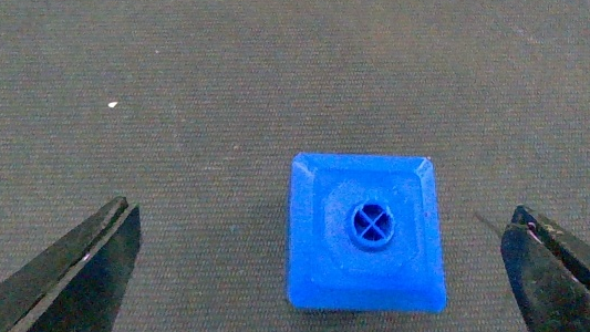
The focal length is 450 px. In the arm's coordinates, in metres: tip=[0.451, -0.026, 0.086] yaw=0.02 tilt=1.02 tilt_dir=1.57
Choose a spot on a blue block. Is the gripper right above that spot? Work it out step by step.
Blue block: at (366, 232)
Spot straight below the gripper: (317, 231)
Gap right in the image ≈ 0.015 m
Gap up in the image ≈ -0.001 m
Image right, in the arm's axes = (cos(yaw), sin(yaw)) = (cos(0.02), sin(0.02)) = (1.000, 0.020)
Image up, in the arm's axes = (-sin(yaw), cos(yaw)) = (-0.020, 1.000)
Move = gap right * image right + gap up * image up = 0.015 * (1.000, 0.020) + (-0.001) * (-0.020, 1.000) = (0.015, -0.001) m
Target = tip + move = (0.451, -0.026) + (0.015, -0.001) = (0.466, -0.027) m
Length of the move = sqrt(0.015^2 + (-0.001)^2) = 0.015 m
Lined up (within 0.02 m)? 0.015 < 0.02, so yes
